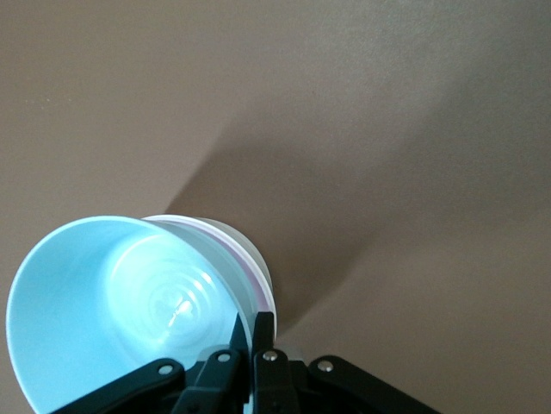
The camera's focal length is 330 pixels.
How far is the surface at column 374, row 364 away from the surface at column 176, row 247, in mm? A rough figure will do. Leave out the unit.
145
Seen from the camera, which is farther off, the surface at column 221, row 374 or the surface at column 176, row 247?
surface at column 176, row 247
In this image, which is closer: the surface at column 374, row 364 or the surface at column 208, row 261?
surface at column 208, row 261
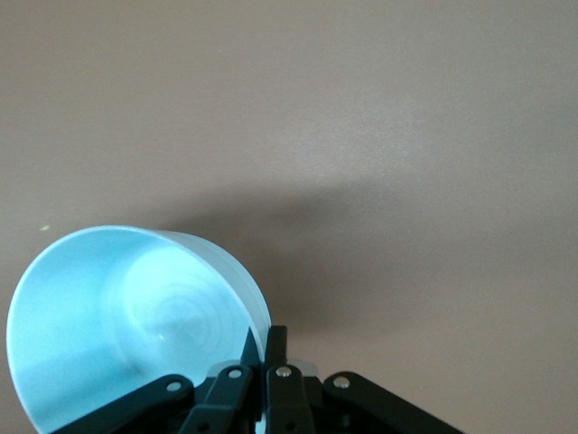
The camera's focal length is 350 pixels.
How far is the surface at column 467, row 19 away from the blue bowl @ column 118, row 326, in mm? A rough figure will do. Leave out the unit.
308
Seen from the camera, which is farther off, the surface at column 410, row 318 or the blue bowl @ column 118, row 326?
surface at column 410, row 318
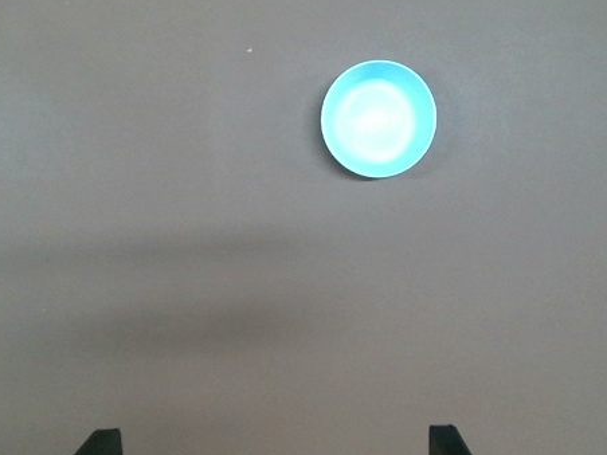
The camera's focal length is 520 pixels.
How far is the blue bowl @ column 379, row 118 away from the surface at column 379, row 342, in mm? A rough figure will do. Leave out the unit.
261
